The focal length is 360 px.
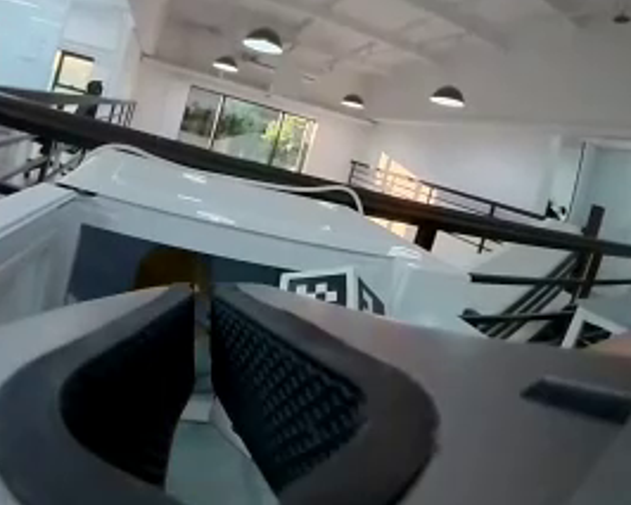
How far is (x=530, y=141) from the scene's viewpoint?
17.502 feet

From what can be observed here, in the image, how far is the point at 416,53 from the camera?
18.451ft

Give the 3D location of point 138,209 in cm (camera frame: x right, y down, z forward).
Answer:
(-15.3, -3.0, 29.3)

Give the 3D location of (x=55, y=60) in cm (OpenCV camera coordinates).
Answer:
(-338.6, -235.3, 338.6)

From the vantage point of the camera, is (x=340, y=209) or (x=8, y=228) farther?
(x=340, y=209)

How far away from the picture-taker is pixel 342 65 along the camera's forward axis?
6.000 meters

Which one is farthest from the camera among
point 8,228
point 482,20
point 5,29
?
point 482,20

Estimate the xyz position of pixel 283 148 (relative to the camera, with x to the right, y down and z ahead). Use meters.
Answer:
(-0.499, -1.741, 6.004)

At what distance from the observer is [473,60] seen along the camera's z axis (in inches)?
219.96

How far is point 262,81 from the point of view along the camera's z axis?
5530 millimetres

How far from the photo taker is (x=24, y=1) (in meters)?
2.822

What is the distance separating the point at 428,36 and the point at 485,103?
143.1 cm

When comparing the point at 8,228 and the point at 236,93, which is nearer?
the point at 8,228

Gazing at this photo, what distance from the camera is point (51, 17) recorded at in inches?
122.64

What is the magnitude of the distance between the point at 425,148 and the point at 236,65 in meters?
3.822

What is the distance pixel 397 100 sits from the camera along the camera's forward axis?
21.165ft

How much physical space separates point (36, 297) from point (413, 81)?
23.235 ft

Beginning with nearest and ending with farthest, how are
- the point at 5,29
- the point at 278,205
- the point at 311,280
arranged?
the point at 311,280
the point at 278,205
the point at 5,29

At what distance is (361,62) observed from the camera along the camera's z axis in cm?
608.1

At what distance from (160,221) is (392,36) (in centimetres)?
629.5

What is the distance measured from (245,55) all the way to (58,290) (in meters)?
6.028

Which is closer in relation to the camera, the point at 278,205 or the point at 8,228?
the point at 8,228

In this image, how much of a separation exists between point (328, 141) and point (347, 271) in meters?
6.299
